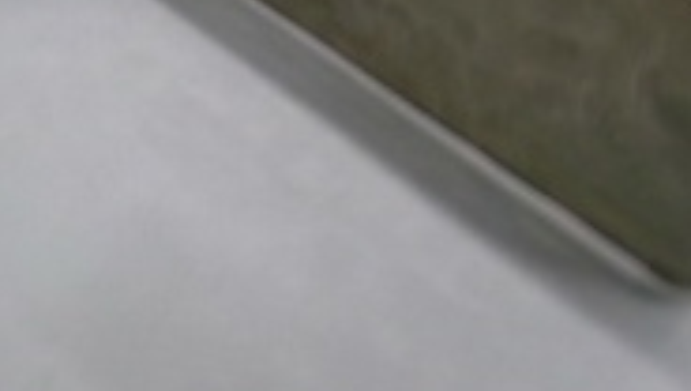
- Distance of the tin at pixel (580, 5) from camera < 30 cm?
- Yep.
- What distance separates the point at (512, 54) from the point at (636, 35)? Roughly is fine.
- Around 3 cm, point to point.
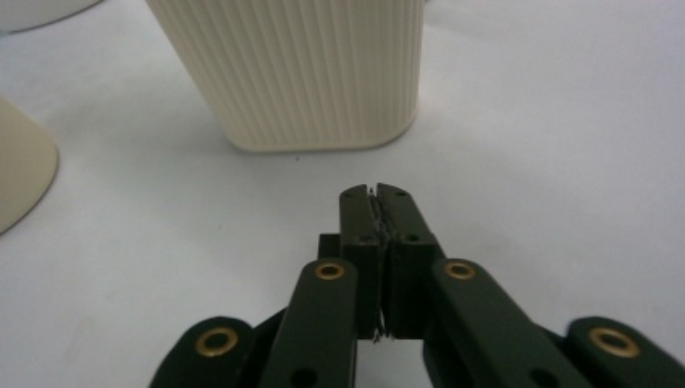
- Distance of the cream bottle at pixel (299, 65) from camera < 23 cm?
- Yep.
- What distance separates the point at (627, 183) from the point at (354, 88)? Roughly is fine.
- Around 11 cm, point to point.
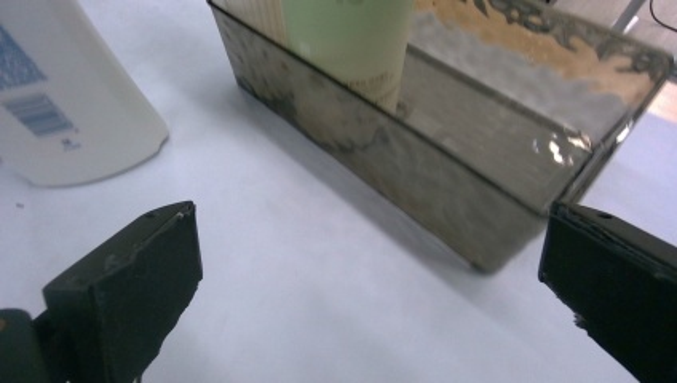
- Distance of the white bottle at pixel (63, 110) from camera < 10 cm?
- Nope.
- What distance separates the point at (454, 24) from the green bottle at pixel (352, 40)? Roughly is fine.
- Around 15 cm, point to point.
